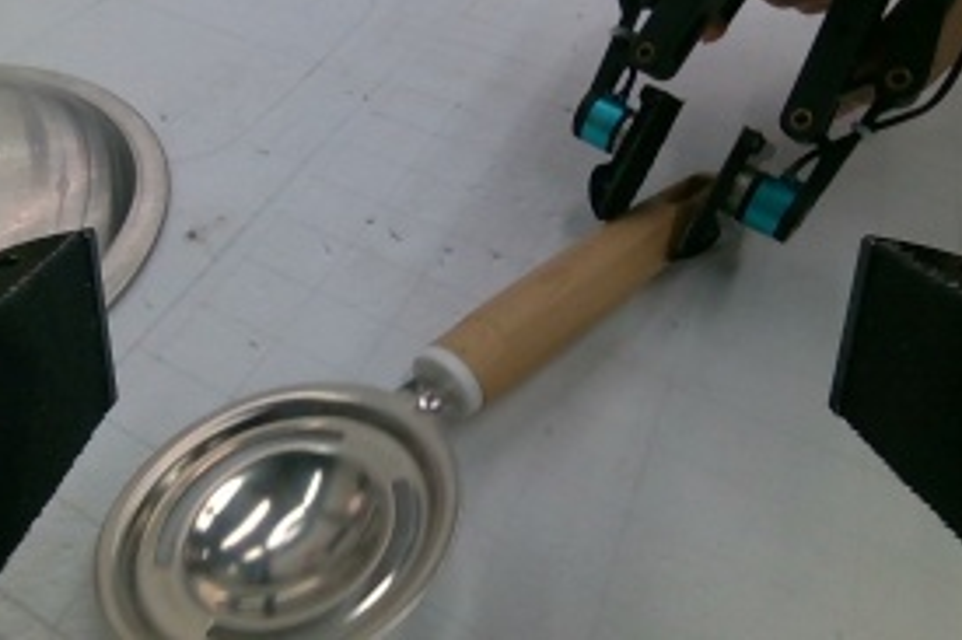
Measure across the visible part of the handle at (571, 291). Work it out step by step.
Physical size ~ 1.8 cm
Endpoints: (549, 262), (594, 320)
Apparent size = sqrt((594 - 549)**2 + (320 - 262)**2) = 73 px
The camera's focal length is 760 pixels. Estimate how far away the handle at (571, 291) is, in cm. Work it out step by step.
Depth = focal length * physical size / apparent size = 760 * 1.8 / 73 = 18.7 cm
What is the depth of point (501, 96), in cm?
28.3
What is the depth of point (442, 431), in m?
0.183
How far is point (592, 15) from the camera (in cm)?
33.1
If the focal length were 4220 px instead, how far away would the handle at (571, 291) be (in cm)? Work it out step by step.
Depth = focal length * physical size / apparent size = 4220 * 1.8 / 73 = 104.1 cm
